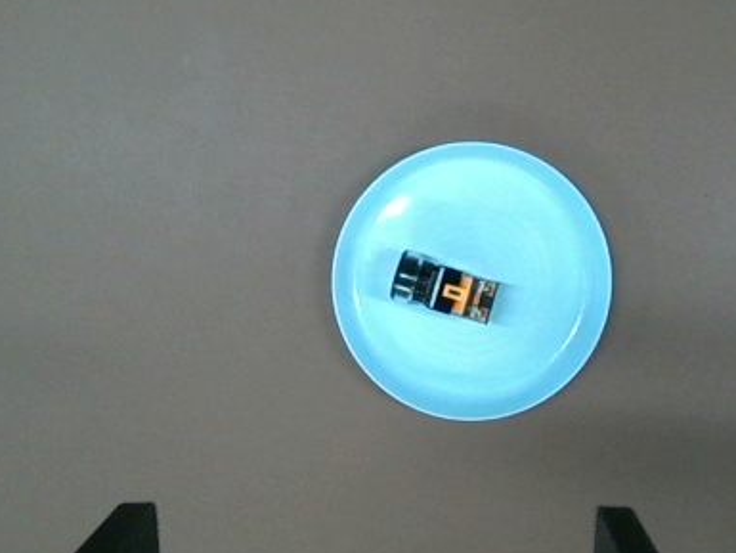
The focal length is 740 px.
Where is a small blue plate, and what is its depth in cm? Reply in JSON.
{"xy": [475, 372], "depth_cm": 51.0}
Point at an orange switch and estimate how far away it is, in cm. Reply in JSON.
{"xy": [452, 291], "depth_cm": 47.4}
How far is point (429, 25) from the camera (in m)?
0.503
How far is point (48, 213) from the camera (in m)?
0.519
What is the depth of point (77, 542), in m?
0.531
